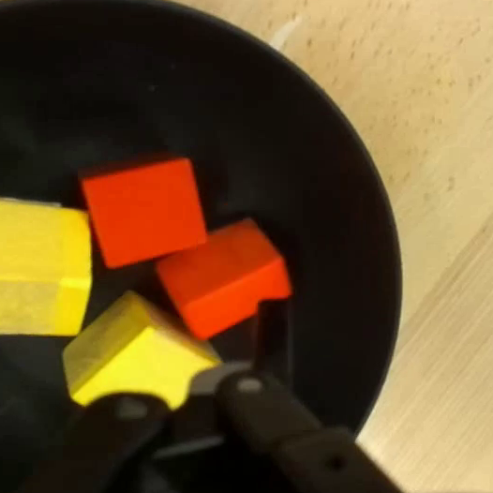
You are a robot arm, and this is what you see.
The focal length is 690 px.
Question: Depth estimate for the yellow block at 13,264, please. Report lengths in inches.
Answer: 7.9

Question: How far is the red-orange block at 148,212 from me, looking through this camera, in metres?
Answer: 0.223

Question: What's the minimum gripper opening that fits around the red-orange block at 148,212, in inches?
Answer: 1.4

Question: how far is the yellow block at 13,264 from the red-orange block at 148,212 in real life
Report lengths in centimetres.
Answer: 4.5

